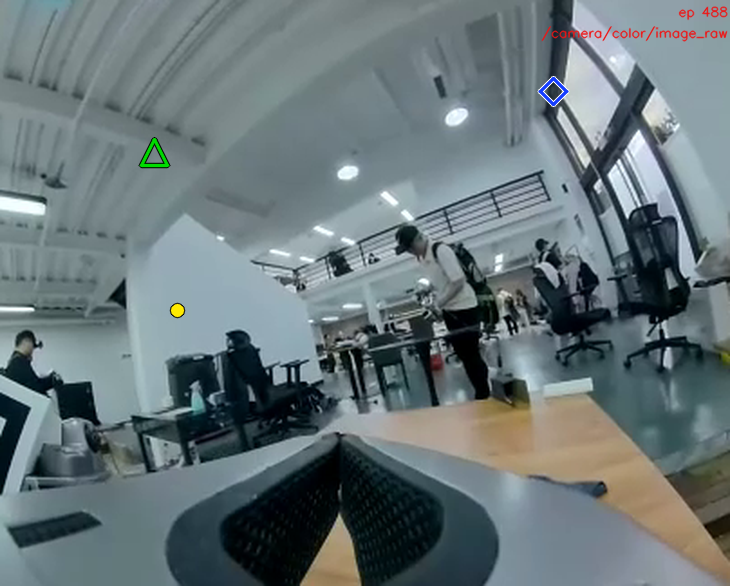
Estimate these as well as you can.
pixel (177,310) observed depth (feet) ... 10.0
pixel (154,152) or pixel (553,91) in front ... pixel (154,152)
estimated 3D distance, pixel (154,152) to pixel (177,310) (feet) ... 7.0
